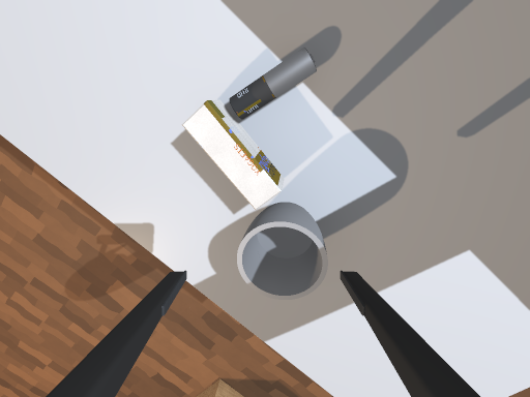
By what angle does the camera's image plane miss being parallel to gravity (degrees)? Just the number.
69

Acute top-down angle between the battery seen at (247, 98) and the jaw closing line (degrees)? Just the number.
32

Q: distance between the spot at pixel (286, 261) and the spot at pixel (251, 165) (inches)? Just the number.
3.0

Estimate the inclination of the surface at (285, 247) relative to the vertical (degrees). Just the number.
90

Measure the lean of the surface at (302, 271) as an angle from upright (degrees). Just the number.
5

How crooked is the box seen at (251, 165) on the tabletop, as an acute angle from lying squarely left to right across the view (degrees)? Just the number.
50

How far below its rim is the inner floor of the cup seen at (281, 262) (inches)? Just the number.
1.4

